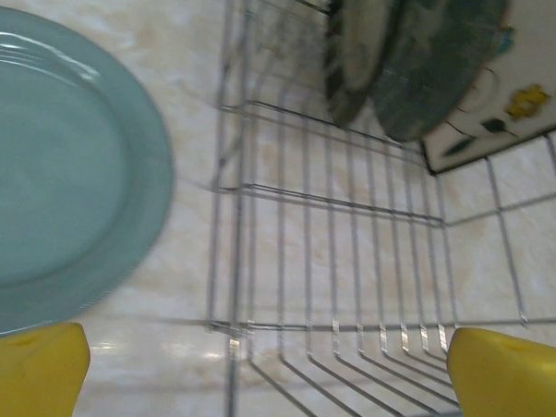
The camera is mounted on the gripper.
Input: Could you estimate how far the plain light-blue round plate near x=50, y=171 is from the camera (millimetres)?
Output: 244
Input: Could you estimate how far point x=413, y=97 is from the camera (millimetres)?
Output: 351
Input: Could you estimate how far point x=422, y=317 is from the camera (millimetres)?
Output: 380
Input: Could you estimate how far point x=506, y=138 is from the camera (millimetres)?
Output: 344
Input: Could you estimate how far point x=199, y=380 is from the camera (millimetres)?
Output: 260
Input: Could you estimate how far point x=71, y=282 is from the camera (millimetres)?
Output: 224
